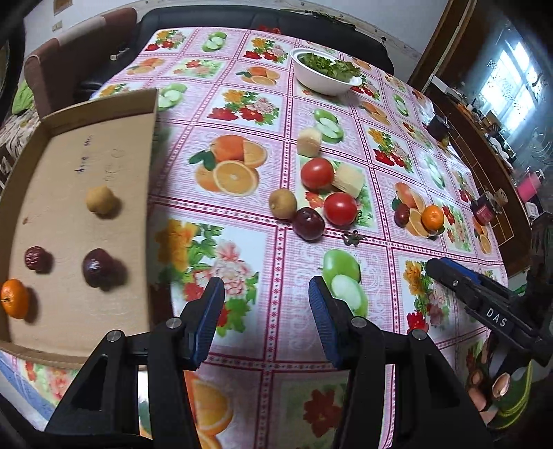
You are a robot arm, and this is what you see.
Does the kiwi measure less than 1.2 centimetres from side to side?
No.
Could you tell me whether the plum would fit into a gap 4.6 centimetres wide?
Yes.
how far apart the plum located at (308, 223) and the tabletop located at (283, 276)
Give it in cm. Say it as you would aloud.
Five centimetres.
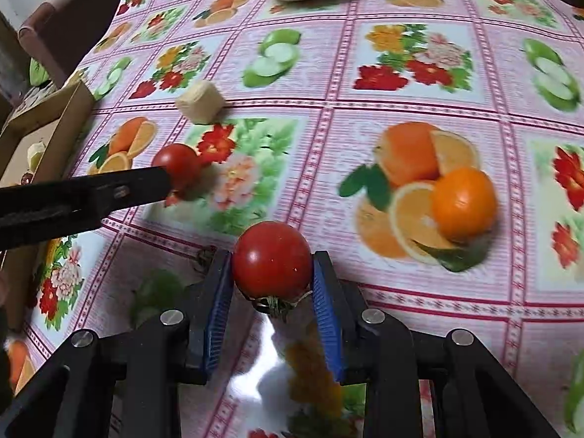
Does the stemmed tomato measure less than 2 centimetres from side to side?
No.
